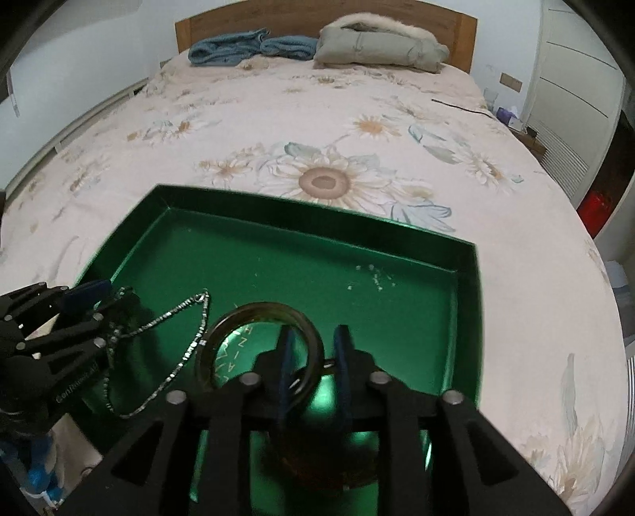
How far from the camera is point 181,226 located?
20.8 centimetres

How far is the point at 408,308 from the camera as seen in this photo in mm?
156

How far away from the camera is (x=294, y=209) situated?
0.594ft

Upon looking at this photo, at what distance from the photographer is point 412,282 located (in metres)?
0.167

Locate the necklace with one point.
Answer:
(193,343)

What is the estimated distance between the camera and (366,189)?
0.741 ft

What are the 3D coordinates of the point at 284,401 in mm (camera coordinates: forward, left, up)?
(75, 10, -46)

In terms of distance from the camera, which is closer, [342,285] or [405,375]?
[405,375]

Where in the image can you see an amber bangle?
(261, 318)

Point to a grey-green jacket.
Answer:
[377,44]

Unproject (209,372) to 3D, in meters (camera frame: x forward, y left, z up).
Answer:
(0.125, 0.062, -0.062)

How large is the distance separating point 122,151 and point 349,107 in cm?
49.1

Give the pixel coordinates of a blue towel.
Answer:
(246, 48)

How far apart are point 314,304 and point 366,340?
0.137 ft

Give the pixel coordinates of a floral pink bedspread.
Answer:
[317,131]

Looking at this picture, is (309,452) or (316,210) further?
(316,210)

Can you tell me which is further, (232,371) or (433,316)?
(433,316)

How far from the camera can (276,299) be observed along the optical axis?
0.533ft

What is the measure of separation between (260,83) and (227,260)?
0.710 meters

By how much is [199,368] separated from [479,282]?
179 millimetres

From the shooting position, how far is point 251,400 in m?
0.072

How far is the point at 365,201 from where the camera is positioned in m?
0.214
